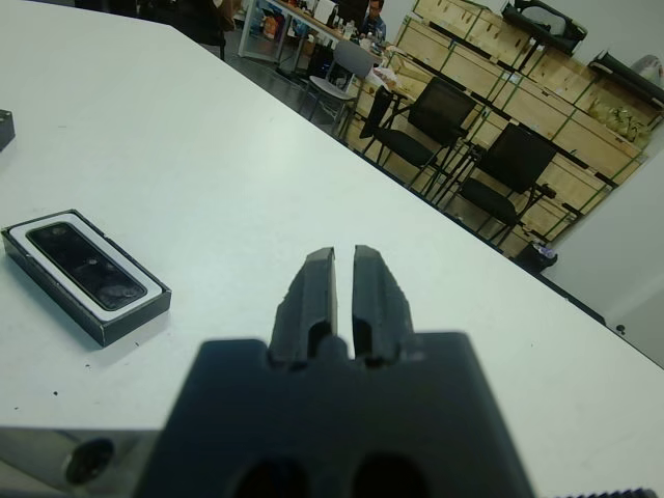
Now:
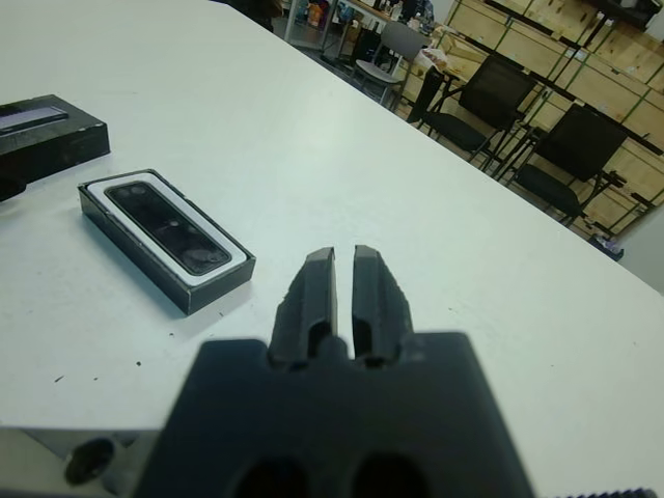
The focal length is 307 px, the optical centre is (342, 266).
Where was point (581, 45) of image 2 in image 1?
[516, 68]
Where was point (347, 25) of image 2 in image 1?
[302, 40]
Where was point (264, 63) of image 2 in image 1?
[203, 89]
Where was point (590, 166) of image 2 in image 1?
[525, 180]
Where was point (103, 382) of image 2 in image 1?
[23, 410]
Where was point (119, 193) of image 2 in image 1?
[40, 235]
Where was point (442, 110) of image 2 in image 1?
[393, 127]
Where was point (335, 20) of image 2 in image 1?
[291, 33]
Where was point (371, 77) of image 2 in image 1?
[325, 93]
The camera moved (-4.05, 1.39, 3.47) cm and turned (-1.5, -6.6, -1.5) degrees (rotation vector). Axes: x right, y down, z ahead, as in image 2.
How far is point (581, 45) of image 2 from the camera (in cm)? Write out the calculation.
Match in image 1: (516, 68)
Lens distortion: too large to triangulate
Depth ≈ 196.4 cm
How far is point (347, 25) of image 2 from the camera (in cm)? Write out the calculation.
Match in image 1: (302, 40)
Lens distortion: small
With the camera's turn undone = (302, 40) rotated by (1.5, 6.6, 1.5) degrees = (343, 29)
Shift in x = 343 − 347 = -4 px, too small to triangulate
Depth ≈ 338.8 cm
